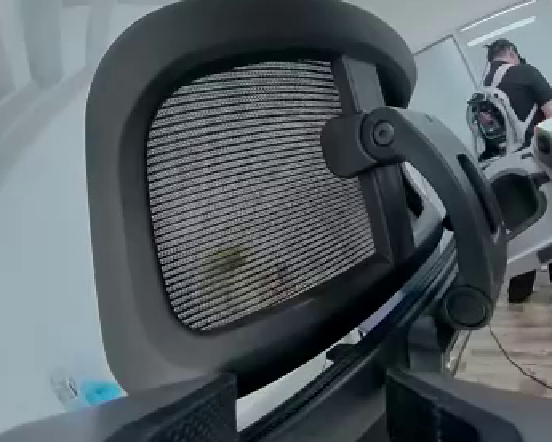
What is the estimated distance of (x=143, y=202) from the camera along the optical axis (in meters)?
0.094

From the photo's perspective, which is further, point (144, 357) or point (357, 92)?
point (357, 92)

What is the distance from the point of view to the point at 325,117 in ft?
0.392

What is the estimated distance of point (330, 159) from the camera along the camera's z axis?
0.118 m

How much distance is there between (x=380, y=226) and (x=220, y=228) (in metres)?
0.079

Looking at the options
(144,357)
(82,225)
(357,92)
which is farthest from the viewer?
(82,225)

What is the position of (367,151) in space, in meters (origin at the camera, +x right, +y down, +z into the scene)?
(0.044, -0.035, 0.111)

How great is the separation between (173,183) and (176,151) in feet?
0.048

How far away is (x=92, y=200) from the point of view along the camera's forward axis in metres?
0.091

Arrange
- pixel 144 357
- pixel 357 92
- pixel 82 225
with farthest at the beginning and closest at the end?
pixel 82 225
pixel 357 92
pixel 144 357

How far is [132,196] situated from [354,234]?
0.102m

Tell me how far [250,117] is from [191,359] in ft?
0.358

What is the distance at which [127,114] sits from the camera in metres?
0.091

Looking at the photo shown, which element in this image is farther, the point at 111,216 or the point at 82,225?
the point at 82,225

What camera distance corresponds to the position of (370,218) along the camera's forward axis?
0.391 feet

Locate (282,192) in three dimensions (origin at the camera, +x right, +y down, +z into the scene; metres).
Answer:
(0.003, -0.013, 0.112)

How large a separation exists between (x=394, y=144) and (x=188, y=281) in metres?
0.112

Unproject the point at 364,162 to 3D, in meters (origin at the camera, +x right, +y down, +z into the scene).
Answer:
(0.043, -0.029, 0.113)

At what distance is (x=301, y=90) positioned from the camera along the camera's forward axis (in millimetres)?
118

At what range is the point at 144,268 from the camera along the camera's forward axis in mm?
90

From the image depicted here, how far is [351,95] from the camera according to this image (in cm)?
11.8

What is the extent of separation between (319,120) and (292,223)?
5.5cm

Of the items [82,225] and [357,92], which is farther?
[82,225]
